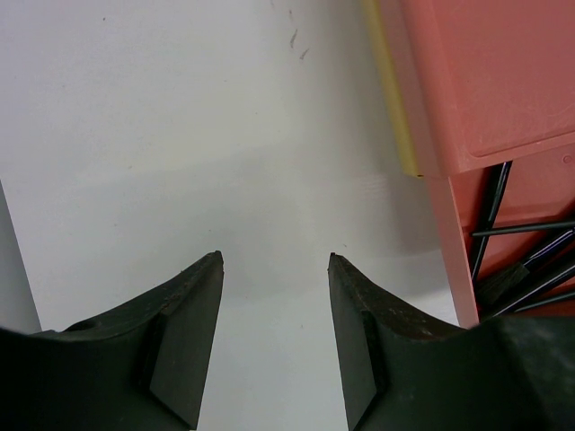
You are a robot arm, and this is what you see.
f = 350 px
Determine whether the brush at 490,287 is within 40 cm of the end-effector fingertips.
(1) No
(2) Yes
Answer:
(2) Yes
